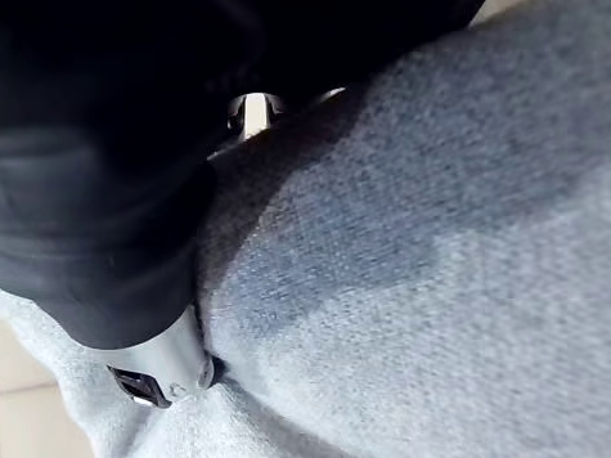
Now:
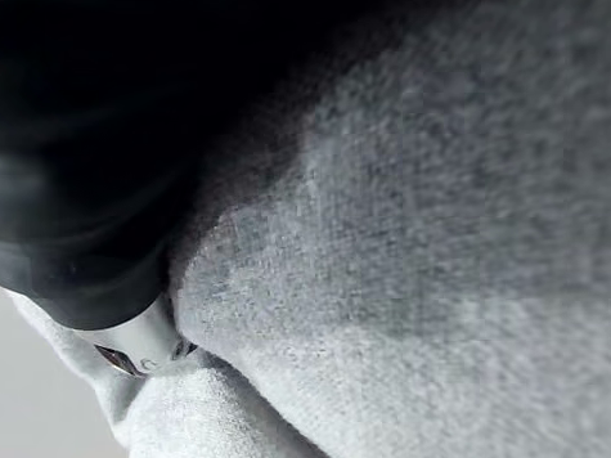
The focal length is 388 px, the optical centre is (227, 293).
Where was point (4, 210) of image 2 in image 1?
on the gripper
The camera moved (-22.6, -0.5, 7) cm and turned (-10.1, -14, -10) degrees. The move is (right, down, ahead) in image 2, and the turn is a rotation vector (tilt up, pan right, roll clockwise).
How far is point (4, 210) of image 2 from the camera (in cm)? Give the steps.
Match in image 1: it moves with the camera, so can't triangulate
Depth by eye ≈ 5.1 cm
